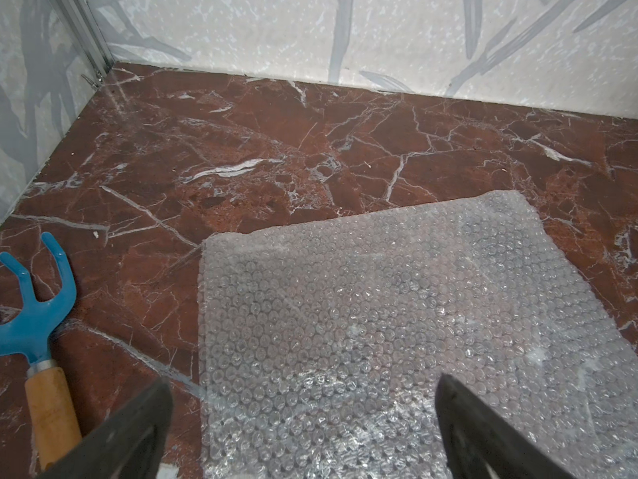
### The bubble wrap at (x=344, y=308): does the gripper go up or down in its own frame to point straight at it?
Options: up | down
down

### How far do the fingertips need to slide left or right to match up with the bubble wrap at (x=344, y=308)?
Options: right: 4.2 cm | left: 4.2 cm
right: 4.2 cm

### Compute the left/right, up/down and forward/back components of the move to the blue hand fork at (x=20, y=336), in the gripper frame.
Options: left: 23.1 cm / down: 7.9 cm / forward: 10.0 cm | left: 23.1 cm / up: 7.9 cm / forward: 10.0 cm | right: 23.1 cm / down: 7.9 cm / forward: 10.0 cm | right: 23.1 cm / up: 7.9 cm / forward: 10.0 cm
left: 23.1 cm / down: 7.9 cm / forward: 10.0 cm

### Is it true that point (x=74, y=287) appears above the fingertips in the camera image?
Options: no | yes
yes

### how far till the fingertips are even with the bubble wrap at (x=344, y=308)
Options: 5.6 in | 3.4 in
5.6 in

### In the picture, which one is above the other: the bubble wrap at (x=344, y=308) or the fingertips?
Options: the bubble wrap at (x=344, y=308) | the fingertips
the bubble wrap at (x=344, y=308)

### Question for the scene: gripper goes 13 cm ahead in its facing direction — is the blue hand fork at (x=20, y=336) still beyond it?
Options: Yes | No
No

